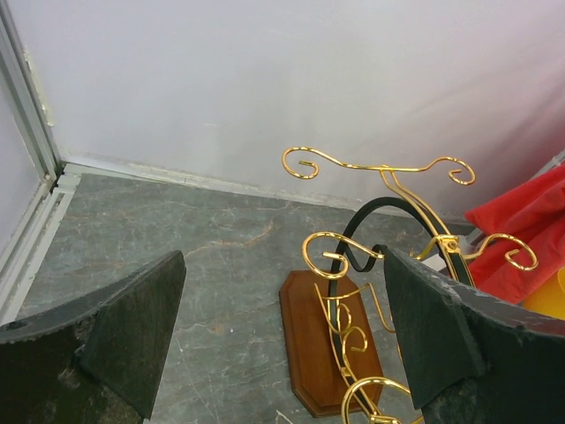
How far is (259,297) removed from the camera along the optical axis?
542mm

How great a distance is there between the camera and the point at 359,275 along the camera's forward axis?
615 millimetres

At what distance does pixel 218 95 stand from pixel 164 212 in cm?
22.2

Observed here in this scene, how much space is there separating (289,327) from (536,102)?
1.689ft

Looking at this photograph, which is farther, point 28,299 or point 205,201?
point 205,201

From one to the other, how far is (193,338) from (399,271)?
0.422m

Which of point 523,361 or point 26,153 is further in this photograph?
point 26,153

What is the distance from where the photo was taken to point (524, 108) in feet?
1.762

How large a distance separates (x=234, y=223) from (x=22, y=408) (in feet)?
1.834

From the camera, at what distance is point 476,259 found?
52.4cm

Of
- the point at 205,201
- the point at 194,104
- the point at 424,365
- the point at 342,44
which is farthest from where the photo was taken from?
the point at 205,201

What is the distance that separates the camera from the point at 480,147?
59.7 centimetres

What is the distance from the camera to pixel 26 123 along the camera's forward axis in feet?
1.738

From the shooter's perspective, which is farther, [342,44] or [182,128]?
[182,128]

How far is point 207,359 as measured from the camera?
1.533 feet

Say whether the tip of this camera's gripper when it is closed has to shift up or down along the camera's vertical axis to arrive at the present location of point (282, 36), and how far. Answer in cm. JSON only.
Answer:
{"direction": "up", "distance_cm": 24.9}

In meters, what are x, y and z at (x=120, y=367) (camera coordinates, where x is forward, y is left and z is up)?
(0.091, 0.045, -0.042)

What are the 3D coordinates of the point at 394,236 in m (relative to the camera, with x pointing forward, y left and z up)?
(0.694, -0.214, -0.050)

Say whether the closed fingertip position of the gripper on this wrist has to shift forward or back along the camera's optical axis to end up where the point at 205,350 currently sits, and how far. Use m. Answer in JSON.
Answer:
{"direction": "forward", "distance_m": 0.324}

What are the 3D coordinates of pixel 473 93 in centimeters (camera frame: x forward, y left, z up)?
(51.5, -28.0, 17.8)

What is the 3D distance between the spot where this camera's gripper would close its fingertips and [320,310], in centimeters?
41.1

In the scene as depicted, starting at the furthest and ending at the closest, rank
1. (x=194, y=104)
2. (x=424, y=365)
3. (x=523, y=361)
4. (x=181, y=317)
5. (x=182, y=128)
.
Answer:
(x=182, y=128) → (x=194, y=104) → (x=181, y=317) → (x=424, y=365) → (x=523, y=361)

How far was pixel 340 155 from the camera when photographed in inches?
23.93

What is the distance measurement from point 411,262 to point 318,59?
1.377 feet

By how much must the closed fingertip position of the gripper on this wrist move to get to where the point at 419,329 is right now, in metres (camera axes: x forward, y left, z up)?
(-0.041, -0.044, -0.018)

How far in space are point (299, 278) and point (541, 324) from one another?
505mm

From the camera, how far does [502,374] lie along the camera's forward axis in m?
0.067
